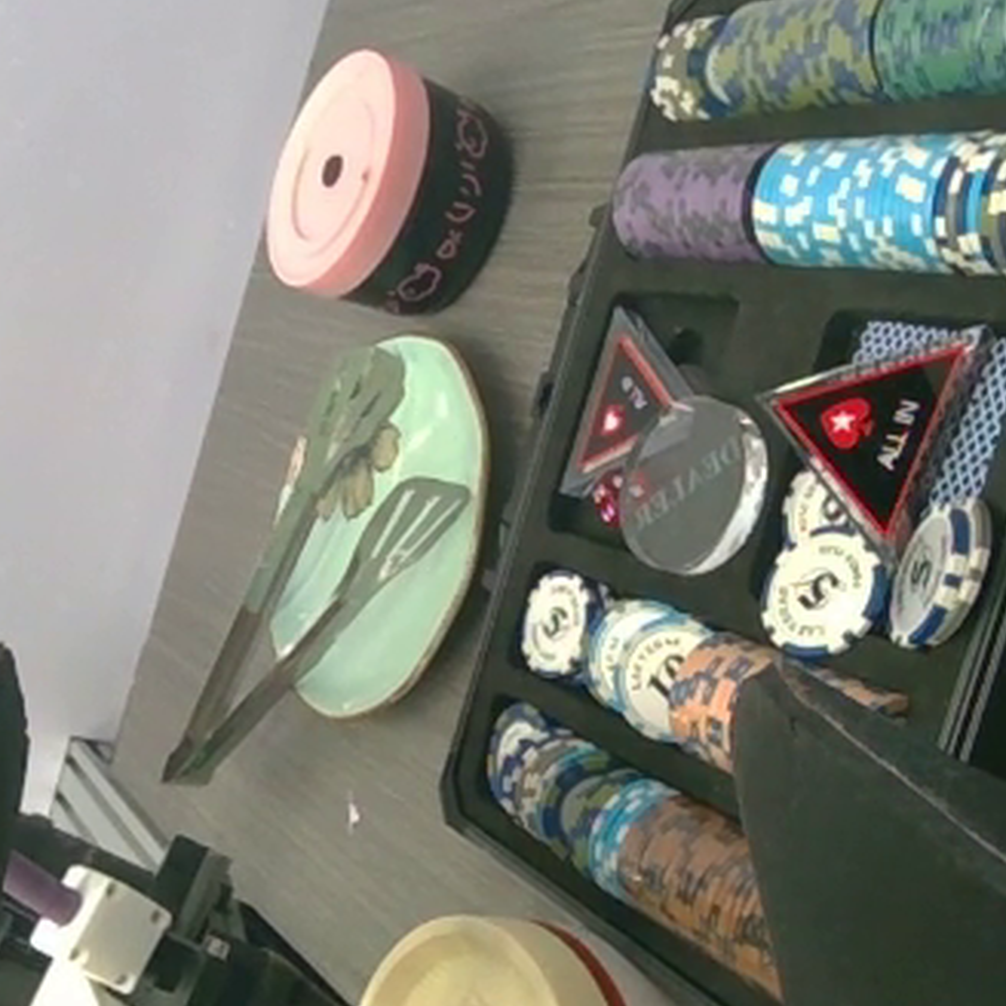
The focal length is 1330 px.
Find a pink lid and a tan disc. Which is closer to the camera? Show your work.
Pink lid: pixel (348, 170), depth ≈ 65.7 cm
Tan disc: pixel (486, 992), depth ≈ 41.1 cm
Comparison: 41.1 < 65.7
Closer: tan disc
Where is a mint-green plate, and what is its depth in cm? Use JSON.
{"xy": [384, 645], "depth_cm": 63.5}
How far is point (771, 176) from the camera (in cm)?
40.7
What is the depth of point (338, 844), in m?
0.671
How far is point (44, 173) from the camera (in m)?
0.915
